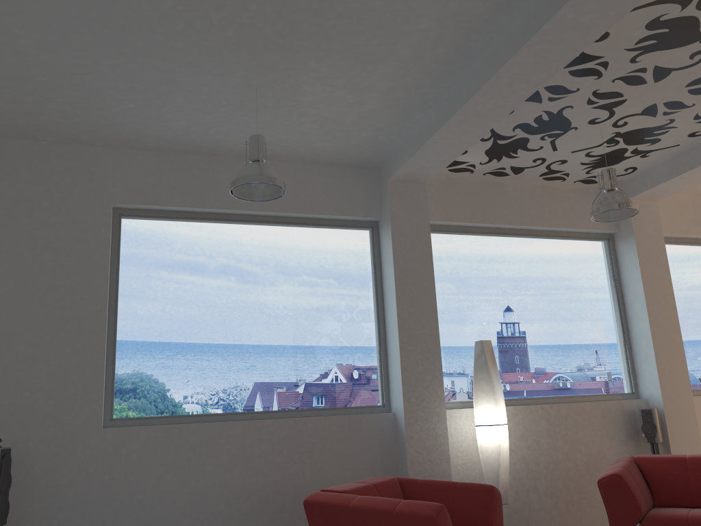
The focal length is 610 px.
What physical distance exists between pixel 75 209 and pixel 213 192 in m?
1.12

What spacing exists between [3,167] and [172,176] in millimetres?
1288

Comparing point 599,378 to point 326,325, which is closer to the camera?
point 326,325

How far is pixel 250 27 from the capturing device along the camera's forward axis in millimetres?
3657

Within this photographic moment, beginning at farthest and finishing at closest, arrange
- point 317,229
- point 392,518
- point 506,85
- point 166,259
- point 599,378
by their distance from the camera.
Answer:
point 599,378
point 317,229
point 166,259
point 506,85
point 392,518

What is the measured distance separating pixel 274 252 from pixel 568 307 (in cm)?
315

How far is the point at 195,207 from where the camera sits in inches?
207

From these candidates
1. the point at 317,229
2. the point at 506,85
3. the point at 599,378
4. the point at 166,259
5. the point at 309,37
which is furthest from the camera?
the point at 599,378

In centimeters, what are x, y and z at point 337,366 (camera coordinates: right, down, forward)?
(-11, 93, 543)

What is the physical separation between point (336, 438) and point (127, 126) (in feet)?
10.1

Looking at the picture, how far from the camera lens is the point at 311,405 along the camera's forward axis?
528cm

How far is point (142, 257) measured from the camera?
5.13 meters

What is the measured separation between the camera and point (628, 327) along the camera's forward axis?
21.4 feet

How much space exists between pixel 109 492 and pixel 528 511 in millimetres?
3600

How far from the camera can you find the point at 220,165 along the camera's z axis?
5411mm

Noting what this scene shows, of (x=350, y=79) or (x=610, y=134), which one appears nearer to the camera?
(x=350, y=79)

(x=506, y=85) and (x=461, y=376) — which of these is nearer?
(x=506, y=85)

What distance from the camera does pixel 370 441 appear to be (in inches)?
206

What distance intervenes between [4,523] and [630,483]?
4.39 metres

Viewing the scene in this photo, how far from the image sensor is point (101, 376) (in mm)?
4691

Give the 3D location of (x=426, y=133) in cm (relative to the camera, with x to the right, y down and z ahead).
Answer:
(61, -105, 491)

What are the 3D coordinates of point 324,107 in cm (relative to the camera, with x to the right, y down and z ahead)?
(-20, -119, 467)

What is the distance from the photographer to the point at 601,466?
5.88 metres
